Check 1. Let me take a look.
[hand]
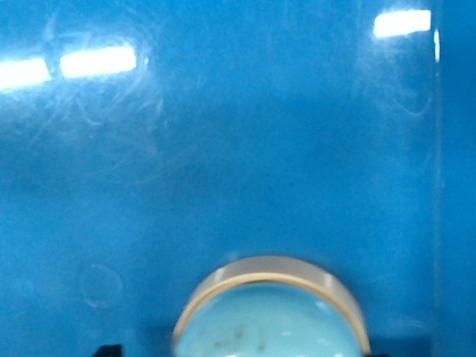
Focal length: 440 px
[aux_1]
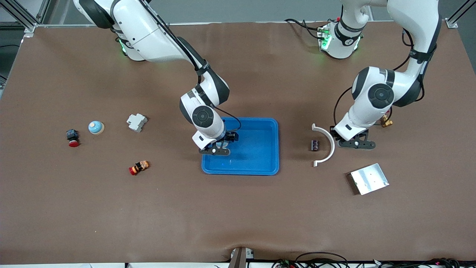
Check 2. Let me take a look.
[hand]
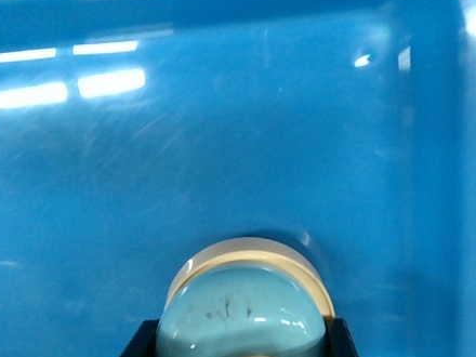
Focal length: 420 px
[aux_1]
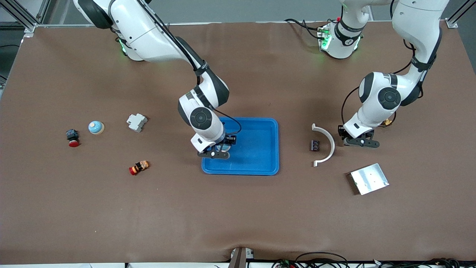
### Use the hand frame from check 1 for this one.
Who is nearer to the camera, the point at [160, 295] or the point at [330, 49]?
the point at [330, 49]

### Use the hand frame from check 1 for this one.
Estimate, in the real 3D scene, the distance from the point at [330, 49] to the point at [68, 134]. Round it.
9 centimeters

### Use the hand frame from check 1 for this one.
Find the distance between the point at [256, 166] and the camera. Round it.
14 centimeters

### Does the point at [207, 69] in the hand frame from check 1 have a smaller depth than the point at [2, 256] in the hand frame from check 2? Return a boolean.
true

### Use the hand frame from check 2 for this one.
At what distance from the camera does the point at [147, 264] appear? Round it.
18 centimeters

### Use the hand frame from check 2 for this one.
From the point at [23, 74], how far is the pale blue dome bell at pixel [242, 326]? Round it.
13 centimeters

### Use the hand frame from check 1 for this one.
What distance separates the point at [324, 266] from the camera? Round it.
14 centimeters

